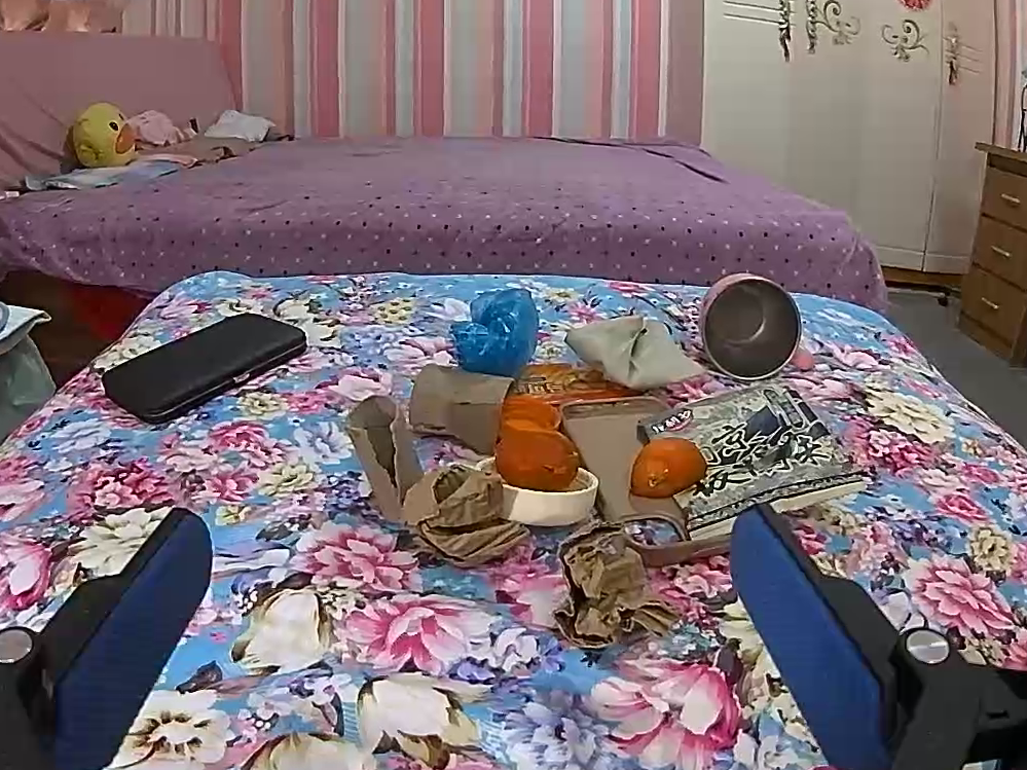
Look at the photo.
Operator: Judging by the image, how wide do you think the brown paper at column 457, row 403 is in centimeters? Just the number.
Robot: 5.3
